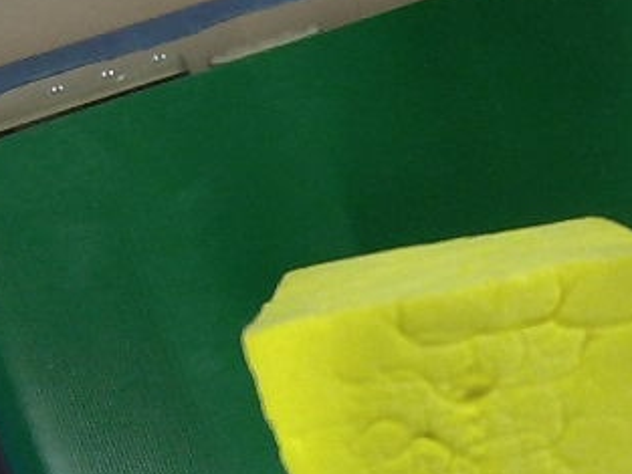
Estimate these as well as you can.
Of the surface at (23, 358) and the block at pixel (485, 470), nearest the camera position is the block at pixel (485, 470).
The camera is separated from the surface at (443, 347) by 130 mm.
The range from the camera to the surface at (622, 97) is 259 mm.
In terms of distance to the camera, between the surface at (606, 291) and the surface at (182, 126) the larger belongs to the surface at (182, 126).
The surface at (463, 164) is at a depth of 255 mm.
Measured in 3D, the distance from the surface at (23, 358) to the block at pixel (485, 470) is 147 mm.
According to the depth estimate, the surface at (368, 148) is 254 mm from the camera.
